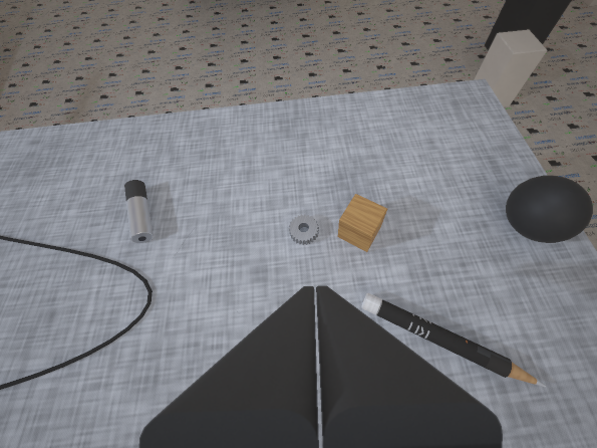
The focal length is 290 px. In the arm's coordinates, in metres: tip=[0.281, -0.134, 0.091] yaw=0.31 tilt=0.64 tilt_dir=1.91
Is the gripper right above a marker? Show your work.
Marker: pixel (446, 340)
Going straight down, the gripper lands at: (319, 322)
Offset right in the image ≈ 0.093 m
Offset up in the image ≈ -0.017 m
Image right, in the arm's axes = (cos(yaw), sin(yaw)) = (cos(0.31), sin(0.31)) = (0.952, 0.305)
Image up, in the arm's axes = (-sin(yaw), cos(yaw)) = (-0.305, 0.952)
Move = offset right · image right + offset up · image up = 0.093 · (0.952, 0.305) + (-0.017) · (-0.305, 0.952) = (0.094, 0.012) m
New position = tip + move = (0.281, -0.134) + (0.094, 0.012) = (0.375, -0.122) m
Distance to move = √(0.094² + 0.012²) = 0.095 m
Lined up (within 0.02 m)? 0.095 ≥ 0.02, so no
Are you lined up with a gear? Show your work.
Gear: pixel (304, 235)
Going straight down, the gripper lands at: (319, 322)
Offset right in the image ≈ -0.010 m
Offset up in the image ≈ 0.074 m
Image right, in the arm's axes = (cos(yaw), sin(yaw)) = (cos(0.31), sin(0.31)) = (0.952, 0.305)
Image up, in the arm's axes = (-sin(yaw), cos(yaw)) = (-0.305, 0.952)
Move = offset right · image right + offset up · image up = -0.010 · (0.952, 0.305) + 0.074 · (-0.305, 0.952) = (-0.032, 0.067) m
New position = tip + move = (0.281, -0.134) + (-0.032, 0.067) = (0.249, -0.067) m
Distance to move = √((-0.032)² + 0.067²) = 0.074 m
Lined up (within 0.02 m)? 0.074 ≥ 0.02, so no
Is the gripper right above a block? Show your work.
Block: pixel (361, 222)
Going straight down, the gripper lands at: (319, 322)
Offset right in the image ≈ 0.038 m
Offset up in the image ≈ 0.070 m
Image right, in the arm's axes = (cos(yaw), sin(yaw)) = (cos(0.31), sin(0.31)) = (0.952, 0.305)
Image up, in the arm's axes = (-sin(yaw), cos(yaw)) = (-0.305, 0.952)
Move = offset right · image right + offset up · image up = 0.038 · (0.952, 0.305) + 0.070 · (-0.305, 0.952) = (0.015, 0.078) m
New position = tip + move = (0.281, -0.134) + (0.015, 0.078) = (0.296, -0.056) m
Distance to move = √(0.015² + 0.078²) = 0.079 m
Lined up (within 0.02 m)? 0.079 ≥ 0.02, so no
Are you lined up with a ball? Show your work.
Ball: pixel (549, 209)
Going straight down, the gripper lands at: (319, 322)
Offset right in the image ≈ 0.180 m
Offset up in the image ≈ 0.066 m
Image right, in the arm's axes = (cos(yaw), sin(yaw)) = (cos(0.31), sin(0.31)) = (0.952, 0.305)
Image up, in the arm's axes = (-sin(yaw), cos(yaw)) = (-0.305, 0.952)
Move = offset right · image right + offset up · image up = 0.180 · (0.952, 0.305) + 0.066 · (-0.305, 0.952) = (0.151, 0.118) m
New position = tip + move = (0.281, -0.134) + (0.151, 0.118) = (0.432, -0.016) m
Distance to move = √(0.151² + 0.118²) = 0.192 m
Lined up (within 0.02 m)? 0.192 ≥ 0.02, so no
